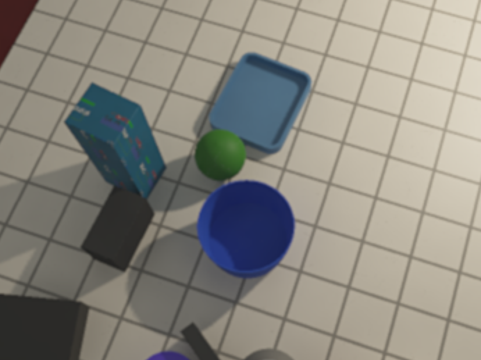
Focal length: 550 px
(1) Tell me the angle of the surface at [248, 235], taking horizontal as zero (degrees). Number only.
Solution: 0
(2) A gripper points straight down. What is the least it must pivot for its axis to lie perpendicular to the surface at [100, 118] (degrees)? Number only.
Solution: 0
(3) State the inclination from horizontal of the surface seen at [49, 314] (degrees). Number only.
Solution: 0
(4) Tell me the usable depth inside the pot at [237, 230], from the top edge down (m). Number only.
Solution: 0.05
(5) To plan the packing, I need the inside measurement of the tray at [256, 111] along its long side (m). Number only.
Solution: 0.11
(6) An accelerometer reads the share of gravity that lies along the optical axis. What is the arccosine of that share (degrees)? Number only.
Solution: 24
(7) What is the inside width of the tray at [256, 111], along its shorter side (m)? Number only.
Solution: 0.09
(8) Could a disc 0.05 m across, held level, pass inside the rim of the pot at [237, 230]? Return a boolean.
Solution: True
